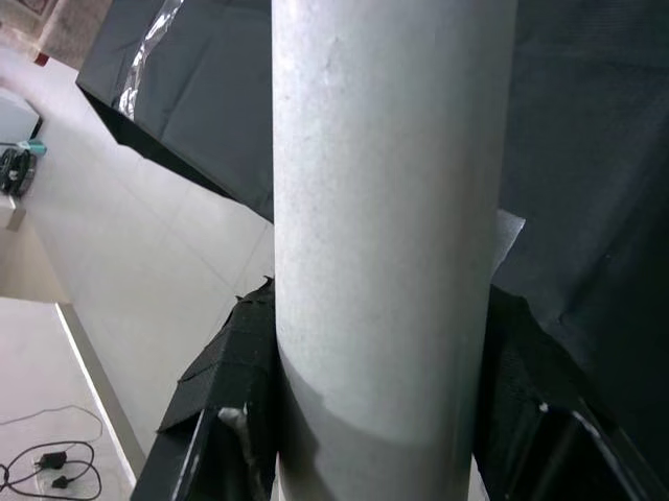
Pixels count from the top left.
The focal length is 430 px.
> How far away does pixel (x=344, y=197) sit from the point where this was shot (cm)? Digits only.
6.2
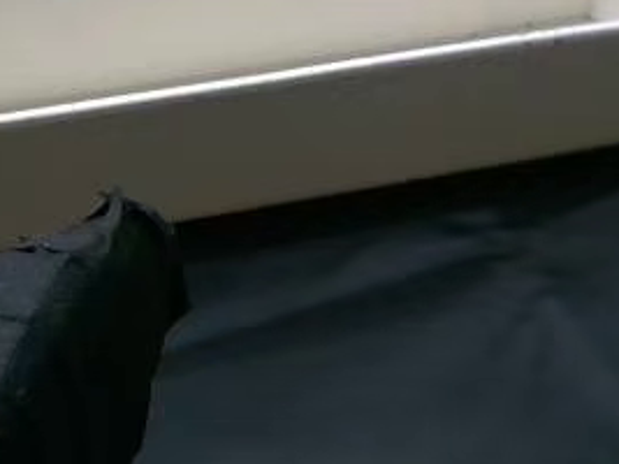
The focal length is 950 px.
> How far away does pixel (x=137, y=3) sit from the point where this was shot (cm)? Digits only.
19.7
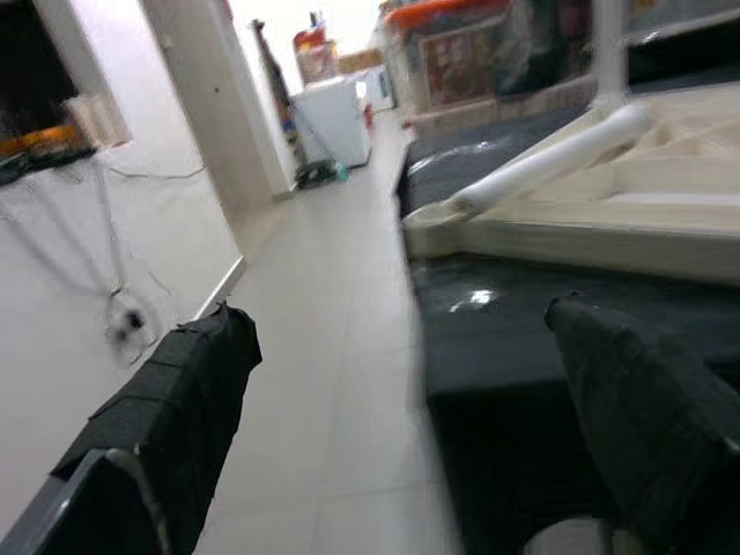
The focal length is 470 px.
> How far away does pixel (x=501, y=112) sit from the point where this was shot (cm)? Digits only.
127.8
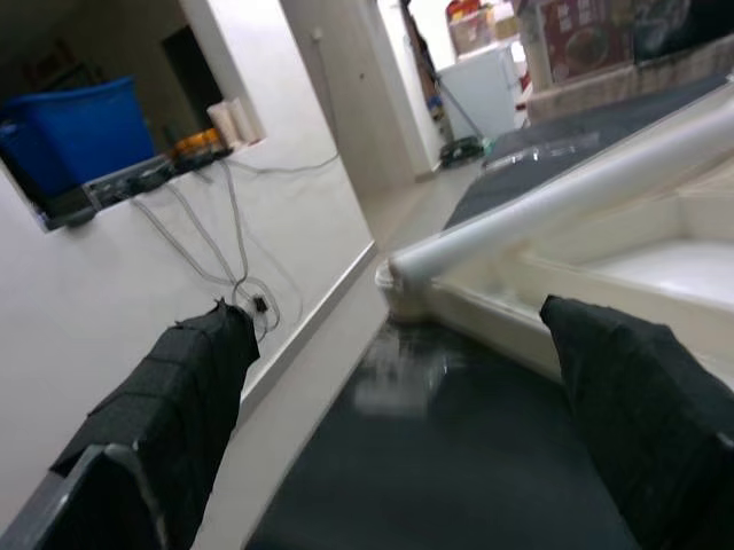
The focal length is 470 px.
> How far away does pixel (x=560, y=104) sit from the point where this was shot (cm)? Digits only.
108.0
